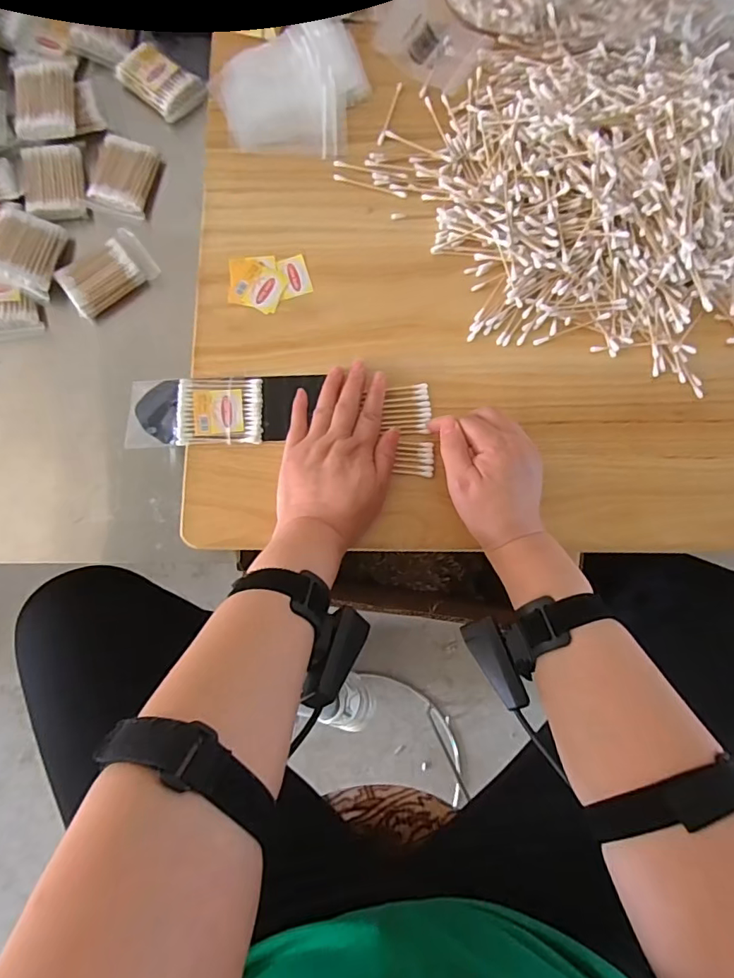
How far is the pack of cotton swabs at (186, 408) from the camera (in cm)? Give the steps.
Edges: (129, 414), (262, 411)
Actual size ≈ 12.0 cm
Apparent size = sqrt((262 - 129)^2 + (414 - 411)^2) = 133 px
Focal length ≈ 500 px
Distance from the camera = focal length * actual size / apparent size = 500 * 12.0 / 133 = 45.1 cm
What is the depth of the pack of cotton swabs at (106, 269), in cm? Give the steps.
Edges: (69, 300), (145, 248)
Actual size ≈ 9.3 cm
Apparent size = sqrt((145 - 69)^2 + (300 - 248)^2) = 92 px
Distance from the camera = focal length * actual size / apparent size = 500 * 9.3 / 92 = 50.5 cm
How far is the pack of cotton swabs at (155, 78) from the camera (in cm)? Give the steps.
Edges: (127, 54), (195, 110)
Actual size ≈ 9.4 cm
Apparent size = sqrt((195 - 127)^2 + (110 - 54)^2) = 88 px
Distance from the camera = focal length * actual size / apparent size = 500 * 9.4 / 88 = 53.4 cm
